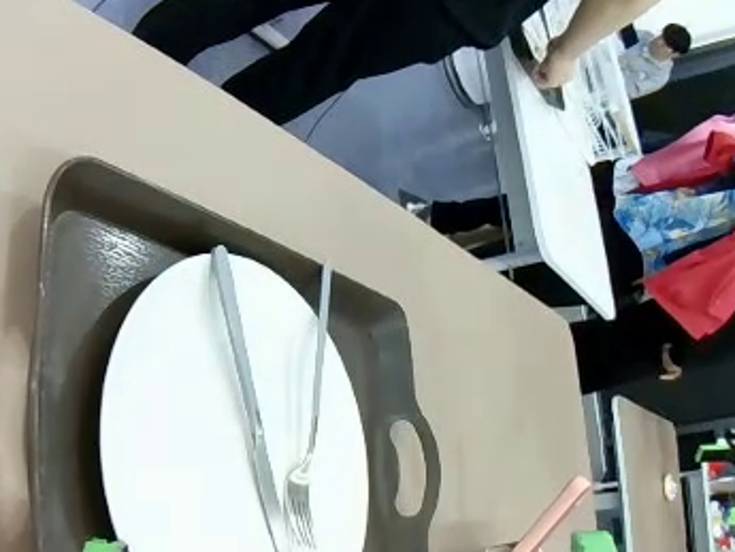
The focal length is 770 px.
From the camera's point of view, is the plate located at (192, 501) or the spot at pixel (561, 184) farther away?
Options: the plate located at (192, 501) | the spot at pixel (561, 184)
the spot at pixel (561, 184)
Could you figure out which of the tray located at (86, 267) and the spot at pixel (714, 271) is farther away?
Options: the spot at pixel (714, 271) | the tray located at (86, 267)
the spot at pixel (714, 271)
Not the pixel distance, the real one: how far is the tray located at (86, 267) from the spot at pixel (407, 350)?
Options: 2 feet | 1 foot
1 foot
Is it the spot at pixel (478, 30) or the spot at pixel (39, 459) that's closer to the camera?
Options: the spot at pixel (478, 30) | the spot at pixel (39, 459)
the spot at pixel (39, 459)
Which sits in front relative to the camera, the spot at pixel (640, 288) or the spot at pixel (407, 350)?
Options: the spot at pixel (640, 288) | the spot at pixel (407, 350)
the spot at pixel (407, 350)
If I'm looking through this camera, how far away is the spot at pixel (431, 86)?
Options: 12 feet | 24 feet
12 feet
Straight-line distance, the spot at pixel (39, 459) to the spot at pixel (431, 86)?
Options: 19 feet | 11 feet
11 feet
